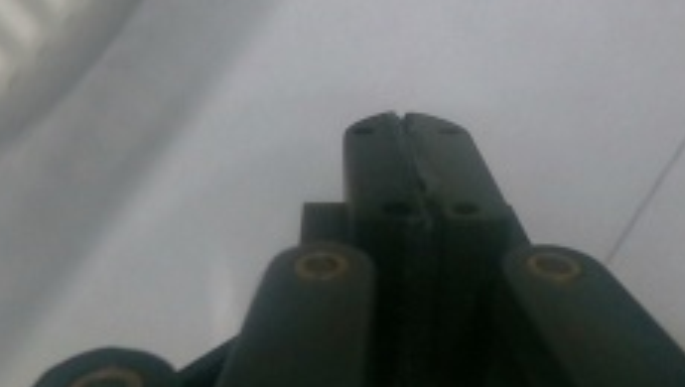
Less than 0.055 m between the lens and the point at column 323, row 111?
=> no
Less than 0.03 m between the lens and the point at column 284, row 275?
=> no
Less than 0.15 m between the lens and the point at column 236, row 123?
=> yes
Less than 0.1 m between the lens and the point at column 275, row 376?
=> yes
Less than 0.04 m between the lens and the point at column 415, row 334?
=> no
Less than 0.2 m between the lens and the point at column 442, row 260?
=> yes
